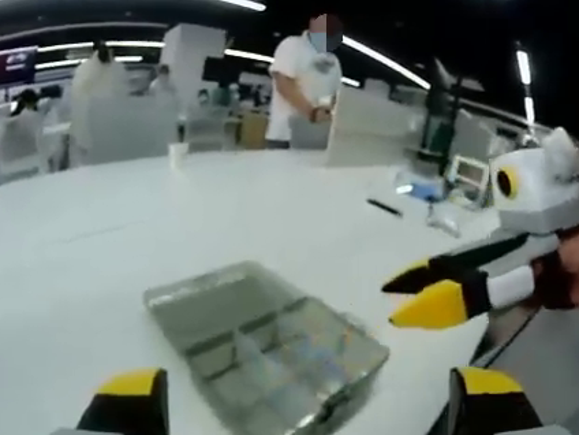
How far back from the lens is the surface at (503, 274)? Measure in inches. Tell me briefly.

Roughly 5.7 in from the viewpoint.

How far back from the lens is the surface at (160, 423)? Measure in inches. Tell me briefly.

Roughly 2.7 in from the viewpoint.

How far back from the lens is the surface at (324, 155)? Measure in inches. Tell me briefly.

Roughly 60.2 in from the viewpoint.

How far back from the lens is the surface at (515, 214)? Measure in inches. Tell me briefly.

Roughly 7.1 in from the viewpoint.

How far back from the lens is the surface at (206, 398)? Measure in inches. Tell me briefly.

Roughly 8.8 in from the viewpoint.

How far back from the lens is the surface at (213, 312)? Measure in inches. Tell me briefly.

Roughly 12.1 in from the viewpoint.

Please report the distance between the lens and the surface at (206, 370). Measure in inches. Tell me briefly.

Looks like 9.6 in.

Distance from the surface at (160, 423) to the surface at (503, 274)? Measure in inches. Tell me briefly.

About 7.7 in apart.

